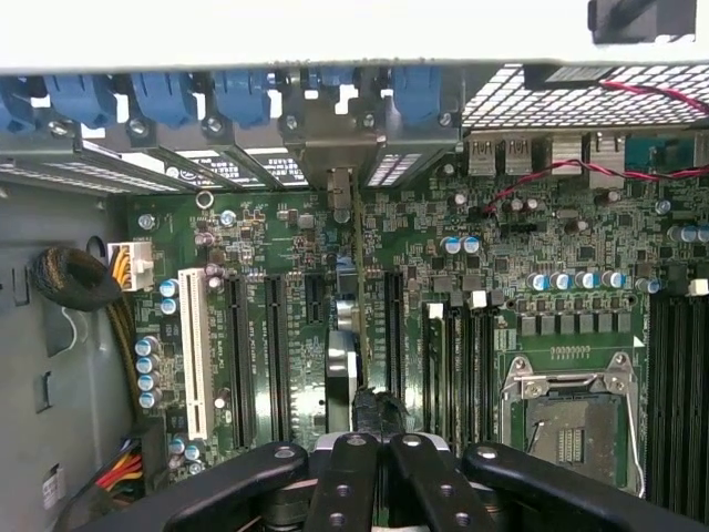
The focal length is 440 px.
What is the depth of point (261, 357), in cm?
22.9
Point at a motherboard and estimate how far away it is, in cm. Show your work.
Position in the image: (495, 316)
Opposite edges: (135, 303), (650, 319)
Size in pixels = √((650 − 135)² + (319 − 303)²) = 515 px
True size ≈ 27.5 cm
Distance = focal length × true size ÷ size in pixels = 440 × 27.5 ÷ 515 = 23.5 cm
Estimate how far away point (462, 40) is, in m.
0.07
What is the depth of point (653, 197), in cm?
23.0
